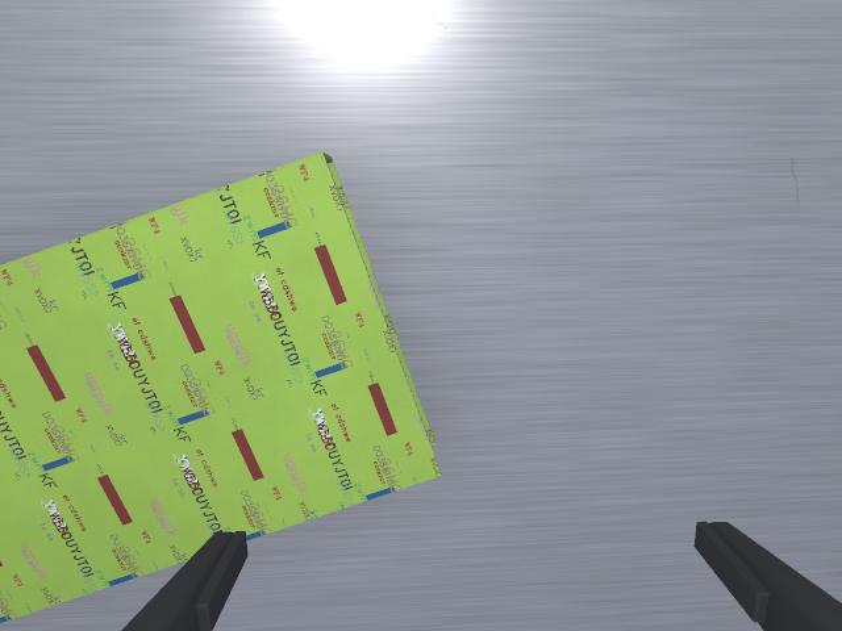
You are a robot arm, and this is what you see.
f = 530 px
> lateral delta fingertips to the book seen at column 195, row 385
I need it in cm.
left by 9.3
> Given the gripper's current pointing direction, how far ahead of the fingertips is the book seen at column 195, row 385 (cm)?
8.1
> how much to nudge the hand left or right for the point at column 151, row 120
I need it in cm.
left by 11.1
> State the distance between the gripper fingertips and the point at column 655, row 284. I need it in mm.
150
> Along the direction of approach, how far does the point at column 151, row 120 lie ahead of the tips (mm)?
106
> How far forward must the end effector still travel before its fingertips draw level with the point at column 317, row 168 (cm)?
8.2
